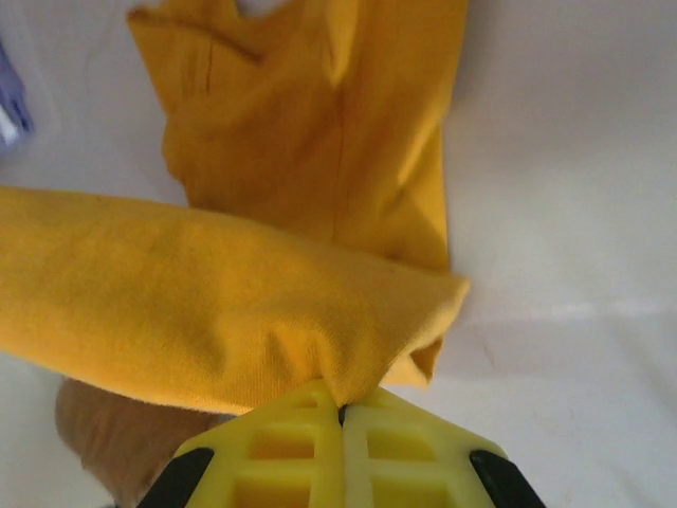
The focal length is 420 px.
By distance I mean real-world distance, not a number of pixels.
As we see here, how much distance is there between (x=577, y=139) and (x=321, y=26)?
142 millimetres

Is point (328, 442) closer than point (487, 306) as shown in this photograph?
Yes

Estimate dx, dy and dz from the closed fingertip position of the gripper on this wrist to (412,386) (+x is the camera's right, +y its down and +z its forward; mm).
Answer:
(51, 59, 195)

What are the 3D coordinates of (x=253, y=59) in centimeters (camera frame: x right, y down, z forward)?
(-5.2, -12.2, 25.9)

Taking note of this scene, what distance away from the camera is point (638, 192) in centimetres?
18.4

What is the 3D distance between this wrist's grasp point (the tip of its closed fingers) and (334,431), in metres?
0.026

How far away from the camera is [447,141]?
8.63 inches

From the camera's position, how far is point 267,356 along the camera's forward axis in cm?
10.5

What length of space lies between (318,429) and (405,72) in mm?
187

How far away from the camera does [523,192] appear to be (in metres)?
0.209

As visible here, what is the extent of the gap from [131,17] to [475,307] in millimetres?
313

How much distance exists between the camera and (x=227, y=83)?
272mm

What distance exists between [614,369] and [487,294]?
0.074 metres

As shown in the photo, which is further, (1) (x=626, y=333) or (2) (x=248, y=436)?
(1) (x=626, y=333)

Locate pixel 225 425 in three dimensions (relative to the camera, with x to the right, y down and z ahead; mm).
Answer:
(-19, 29, 71)

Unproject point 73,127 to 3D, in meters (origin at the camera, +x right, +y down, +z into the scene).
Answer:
(-0.252, -0.121, 0.395)

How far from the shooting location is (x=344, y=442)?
65 mm

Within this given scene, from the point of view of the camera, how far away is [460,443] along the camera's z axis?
64 millimetres

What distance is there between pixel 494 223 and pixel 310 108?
0.124 metres

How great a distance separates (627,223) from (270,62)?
21.1 cm

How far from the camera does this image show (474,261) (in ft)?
0.772

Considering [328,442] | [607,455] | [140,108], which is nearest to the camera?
[328,442]

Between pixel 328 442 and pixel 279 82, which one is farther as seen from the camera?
pixel 279 82

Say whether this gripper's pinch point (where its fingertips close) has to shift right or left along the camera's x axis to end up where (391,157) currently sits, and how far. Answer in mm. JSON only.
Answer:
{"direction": "right", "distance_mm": 29}

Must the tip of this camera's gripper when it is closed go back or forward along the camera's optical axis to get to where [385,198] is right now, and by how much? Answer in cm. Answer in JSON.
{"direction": "forward", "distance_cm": 14.1}

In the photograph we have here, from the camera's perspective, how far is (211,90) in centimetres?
28.2

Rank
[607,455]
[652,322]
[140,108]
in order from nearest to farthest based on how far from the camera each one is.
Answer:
1. [652,322]
2. [607,455]
3. [140,108]
